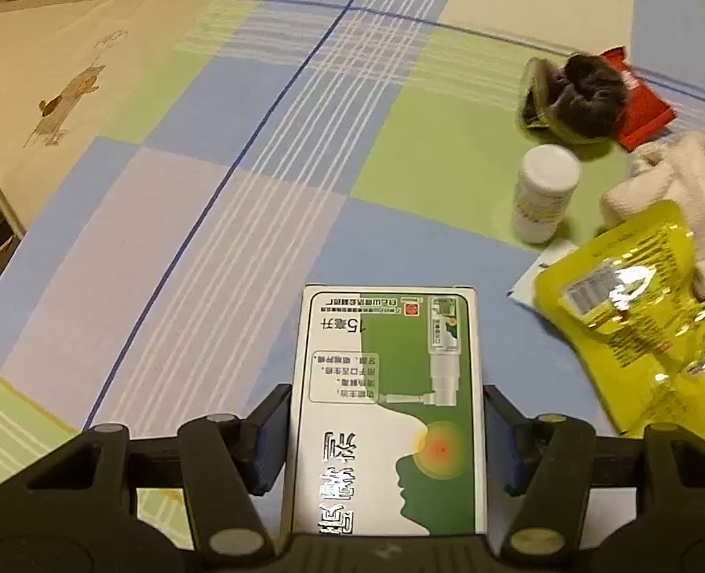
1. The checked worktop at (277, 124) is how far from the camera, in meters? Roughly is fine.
The checked worktop at (277, 124) has a depth from the camera of 0.30 meters.
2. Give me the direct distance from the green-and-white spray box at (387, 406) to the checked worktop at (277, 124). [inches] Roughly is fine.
The green-and-white spray box at (387, 406) and the checked worktop at (277, 124) are 9 inches apart.
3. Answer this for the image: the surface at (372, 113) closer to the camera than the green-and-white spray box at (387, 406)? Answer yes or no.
No.
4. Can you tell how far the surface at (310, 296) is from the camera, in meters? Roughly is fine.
In camera coordinates, the surface at (310, 296) has a depth of 0.16 meters.
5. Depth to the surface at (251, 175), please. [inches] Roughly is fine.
The surface at (251, 175) sits 11 inches from the camera.
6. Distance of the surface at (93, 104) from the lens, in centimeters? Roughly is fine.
Along the camera's viewing axis, the surface at (93, 104) is 75 centimeters out.
